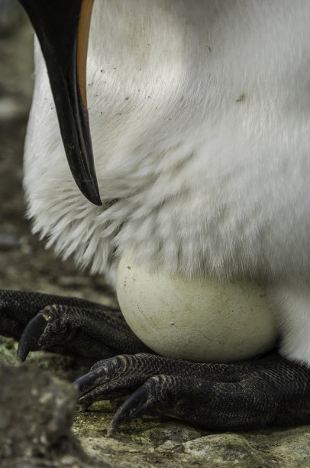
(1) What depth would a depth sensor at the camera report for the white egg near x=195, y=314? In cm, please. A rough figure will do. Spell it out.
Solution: Fifty-eight centimetres
